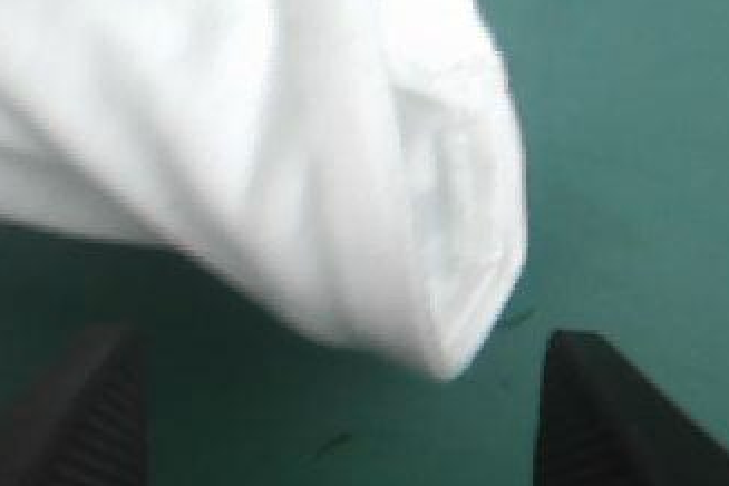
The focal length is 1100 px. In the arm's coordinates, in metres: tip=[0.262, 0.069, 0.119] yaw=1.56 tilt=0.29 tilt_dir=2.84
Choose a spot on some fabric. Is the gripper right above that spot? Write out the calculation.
Fabric: pixel (108, 36)
Where the gripper would land: (314, 301)
Gap right in the picture ~ -0.029 m
Gap up in the picture ~ 0.040 m
Picture right, in the arm's axes = (cos(yaw), sin(yaw)) = (cos(1.56), sin(1.56)) = (0.011, 1.000)
Picture up, in the arm's axes = (-sin(yaw), cos(yaw)) = (-1.000, 0.011)
Move = gap right * picture right + gap up * picture up = -0.029 * (0.011, 1.000) + 0.040 * (-1.000, 0.011) = (-0.040, -0.029) m
Target = tip + move = (0.262, 0.069) + (-0.040, -0.029) = (0.222, 0.040) m
Length of the move = sqrt((-0.040)**2 + (-0.029)**2) = 0.049 m
Lined up (within 0.02 m)? 0.049 >= 0.02, so no
